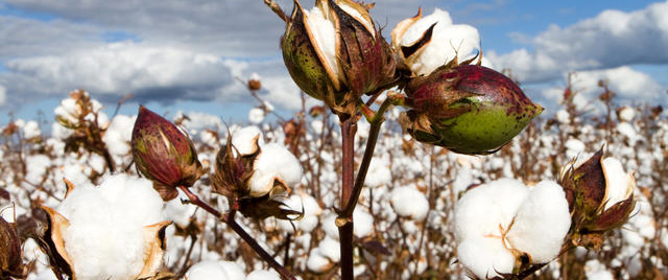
**Question:** open gripper how much for the red-tinged boll husk at (467, 109)? Reply in plain English.
**Answer:** 3.0 cm wide.

**Question:** How far apart are the red-tinged boll husk at (467, 109) and the white cotton fiber at (439, 42) in real space, point to point? Reply in plain English.
**Answer:** Approximately 5.7 cm.

**Question:** how far away is the red-tinged boll husk at (467, 109) from the camera in this shot
Reply in plain English.
**Answer:** It's 27.5 cm away.

